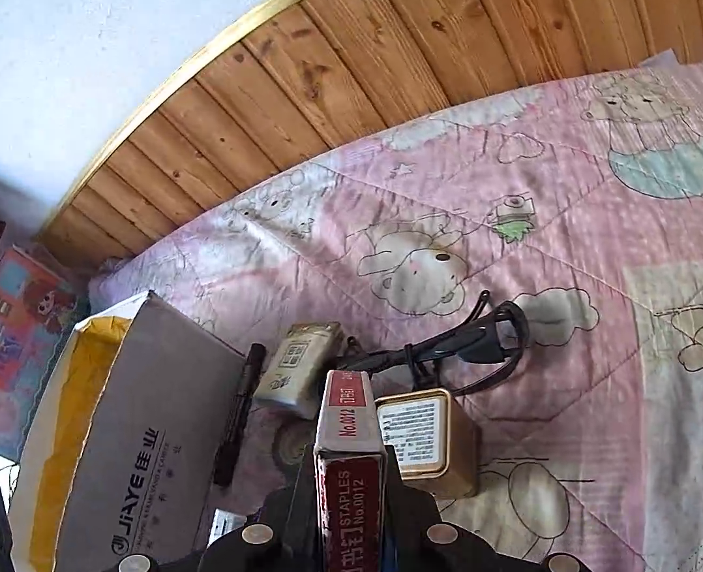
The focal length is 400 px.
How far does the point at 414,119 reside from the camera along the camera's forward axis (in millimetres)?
483

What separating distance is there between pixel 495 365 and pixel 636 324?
96 millimetres

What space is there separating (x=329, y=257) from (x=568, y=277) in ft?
0.752

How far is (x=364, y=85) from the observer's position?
1.539 ft

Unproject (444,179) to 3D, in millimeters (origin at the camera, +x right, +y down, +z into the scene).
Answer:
(90, -106, 380)

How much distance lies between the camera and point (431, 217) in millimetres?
354

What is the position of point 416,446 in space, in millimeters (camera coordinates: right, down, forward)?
(32, 77, 181)

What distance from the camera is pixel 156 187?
0.655m

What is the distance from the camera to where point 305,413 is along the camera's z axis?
0.895 feet

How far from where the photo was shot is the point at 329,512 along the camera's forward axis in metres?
0.072

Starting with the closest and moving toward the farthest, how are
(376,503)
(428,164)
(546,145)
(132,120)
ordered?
(376,503), (546,145), (428,164), (132,120)

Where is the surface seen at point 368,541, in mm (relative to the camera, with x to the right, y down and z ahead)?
(4, 55, 74)

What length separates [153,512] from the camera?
0.248m

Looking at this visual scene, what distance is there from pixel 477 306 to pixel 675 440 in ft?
0.508

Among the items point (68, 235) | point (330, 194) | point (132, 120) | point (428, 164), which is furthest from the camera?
point (68, 235)

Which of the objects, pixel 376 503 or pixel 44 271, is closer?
pixel 376 503

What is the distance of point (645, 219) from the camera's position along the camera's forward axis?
0.763 feet

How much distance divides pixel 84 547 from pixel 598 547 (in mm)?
323

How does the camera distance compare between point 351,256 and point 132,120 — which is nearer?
point 351,256

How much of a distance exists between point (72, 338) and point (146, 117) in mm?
353

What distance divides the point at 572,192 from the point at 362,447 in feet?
0.966

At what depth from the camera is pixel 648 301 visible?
20.1cm

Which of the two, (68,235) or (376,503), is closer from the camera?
(376,503)
